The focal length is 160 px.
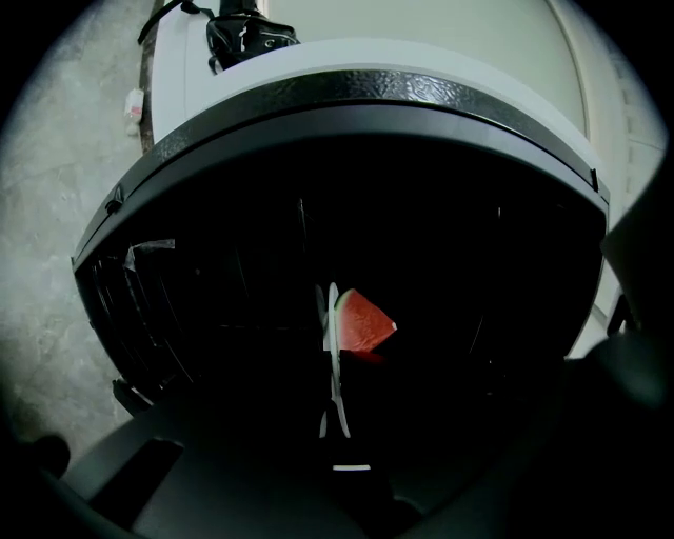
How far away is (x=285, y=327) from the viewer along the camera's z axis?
0.428 meters
